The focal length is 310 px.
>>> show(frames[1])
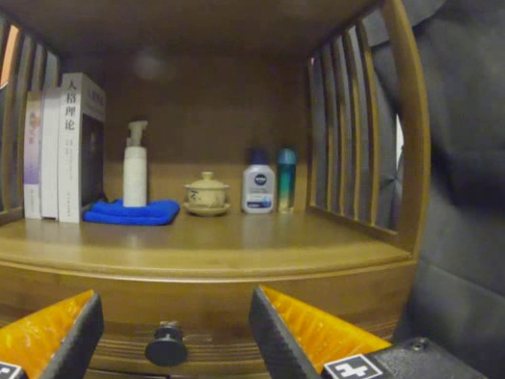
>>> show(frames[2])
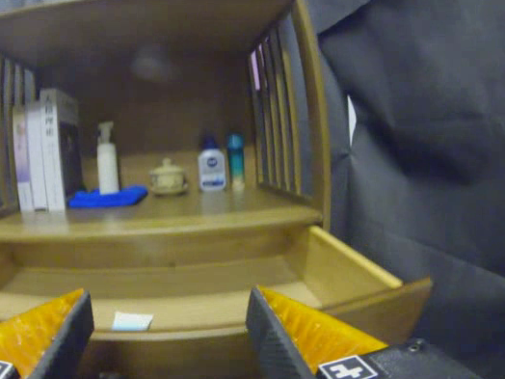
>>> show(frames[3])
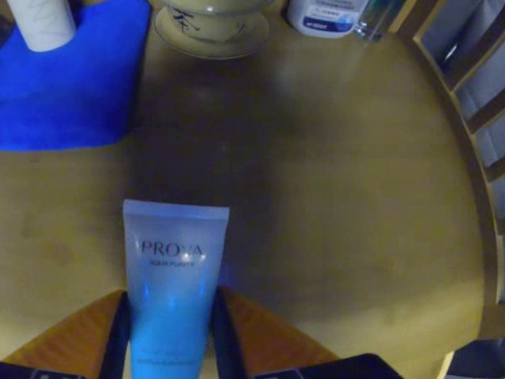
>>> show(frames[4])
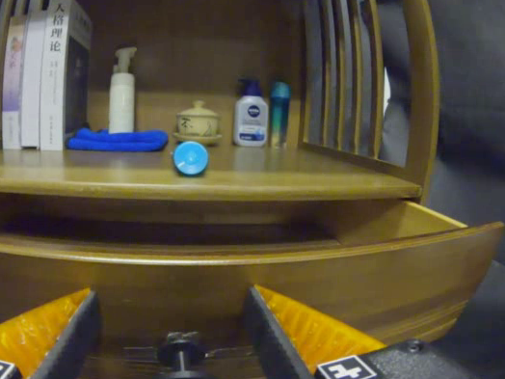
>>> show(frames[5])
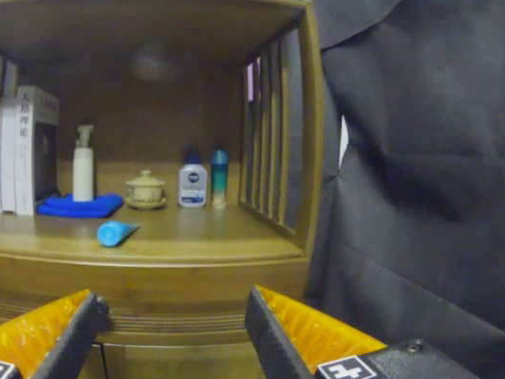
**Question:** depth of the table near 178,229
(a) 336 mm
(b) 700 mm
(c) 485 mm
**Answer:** c

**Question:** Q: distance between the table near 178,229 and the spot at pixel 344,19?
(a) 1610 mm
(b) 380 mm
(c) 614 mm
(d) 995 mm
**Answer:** d

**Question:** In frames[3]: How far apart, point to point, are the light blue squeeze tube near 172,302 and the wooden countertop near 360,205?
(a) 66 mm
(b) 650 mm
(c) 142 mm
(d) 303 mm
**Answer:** c

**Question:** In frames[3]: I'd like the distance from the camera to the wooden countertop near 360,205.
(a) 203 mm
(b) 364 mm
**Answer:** a

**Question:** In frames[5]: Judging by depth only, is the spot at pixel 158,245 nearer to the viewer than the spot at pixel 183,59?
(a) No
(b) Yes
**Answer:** b

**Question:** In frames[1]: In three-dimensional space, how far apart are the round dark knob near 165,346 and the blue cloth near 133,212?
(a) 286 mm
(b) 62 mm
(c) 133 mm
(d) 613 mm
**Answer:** a

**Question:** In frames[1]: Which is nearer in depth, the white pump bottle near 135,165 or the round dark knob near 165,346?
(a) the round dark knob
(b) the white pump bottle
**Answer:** a

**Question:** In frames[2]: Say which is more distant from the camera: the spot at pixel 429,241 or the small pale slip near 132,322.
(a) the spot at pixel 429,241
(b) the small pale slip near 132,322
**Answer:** a

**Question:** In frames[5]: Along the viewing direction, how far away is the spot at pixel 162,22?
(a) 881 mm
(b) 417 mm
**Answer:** b

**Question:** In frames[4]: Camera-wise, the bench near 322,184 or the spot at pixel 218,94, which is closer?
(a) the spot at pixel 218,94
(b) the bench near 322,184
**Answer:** b

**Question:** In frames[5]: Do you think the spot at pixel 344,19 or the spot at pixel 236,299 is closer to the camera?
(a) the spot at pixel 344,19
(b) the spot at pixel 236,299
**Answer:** b

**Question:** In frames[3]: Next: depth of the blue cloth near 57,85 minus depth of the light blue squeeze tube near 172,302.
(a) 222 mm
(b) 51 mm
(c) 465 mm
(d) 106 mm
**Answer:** b

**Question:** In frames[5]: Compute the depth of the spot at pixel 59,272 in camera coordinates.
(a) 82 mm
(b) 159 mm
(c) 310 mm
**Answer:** c

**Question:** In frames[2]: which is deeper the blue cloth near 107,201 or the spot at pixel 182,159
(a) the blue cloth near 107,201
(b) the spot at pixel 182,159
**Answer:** b

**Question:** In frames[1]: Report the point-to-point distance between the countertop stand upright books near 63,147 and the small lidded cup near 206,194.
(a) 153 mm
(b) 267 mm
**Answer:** b

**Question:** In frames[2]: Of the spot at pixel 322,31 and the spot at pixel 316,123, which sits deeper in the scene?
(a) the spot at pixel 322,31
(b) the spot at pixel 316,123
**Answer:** a

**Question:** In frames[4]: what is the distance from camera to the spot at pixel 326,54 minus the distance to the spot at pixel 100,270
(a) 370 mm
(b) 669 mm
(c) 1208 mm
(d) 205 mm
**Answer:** a

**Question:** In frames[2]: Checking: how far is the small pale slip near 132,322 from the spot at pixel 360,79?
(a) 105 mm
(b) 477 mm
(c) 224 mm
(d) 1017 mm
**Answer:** d

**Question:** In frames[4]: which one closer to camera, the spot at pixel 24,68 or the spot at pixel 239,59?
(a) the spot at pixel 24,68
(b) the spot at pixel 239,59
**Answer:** a

